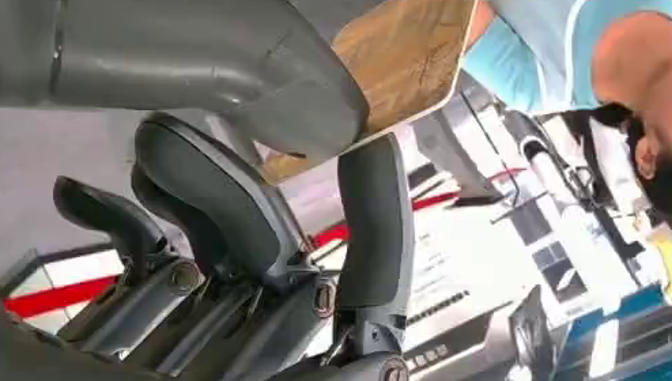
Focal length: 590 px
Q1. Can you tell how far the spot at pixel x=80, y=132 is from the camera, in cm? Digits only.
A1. 238.0

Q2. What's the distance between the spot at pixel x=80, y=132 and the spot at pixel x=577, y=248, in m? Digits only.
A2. 6.343

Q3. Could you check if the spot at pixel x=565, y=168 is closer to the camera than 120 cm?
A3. no

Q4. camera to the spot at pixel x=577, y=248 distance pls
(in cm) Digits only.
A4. 719.8

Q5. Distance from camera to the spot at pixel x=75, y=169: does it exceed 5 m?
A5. no

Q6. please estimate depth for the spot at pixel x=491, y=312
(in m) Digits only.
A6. 7.479

